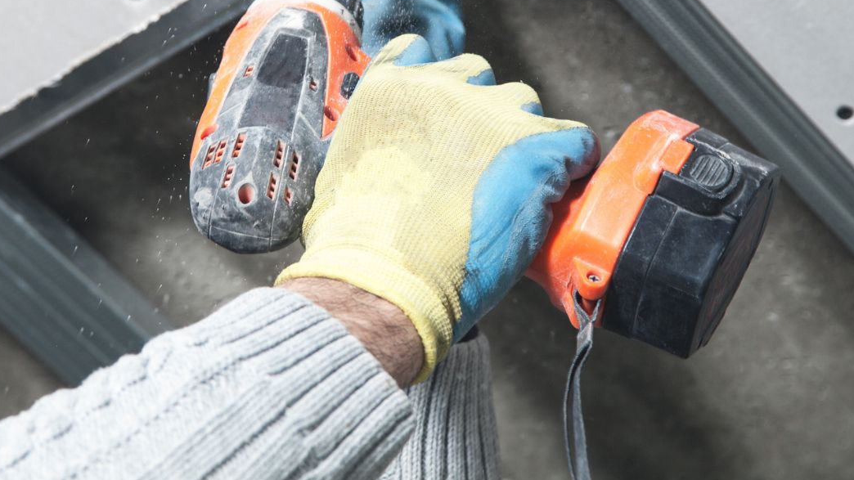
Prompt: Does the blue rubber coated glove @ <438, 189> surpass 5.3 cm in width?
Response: yep

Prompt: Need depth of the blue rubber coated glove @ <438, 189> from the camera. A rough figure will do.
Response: 51 cm

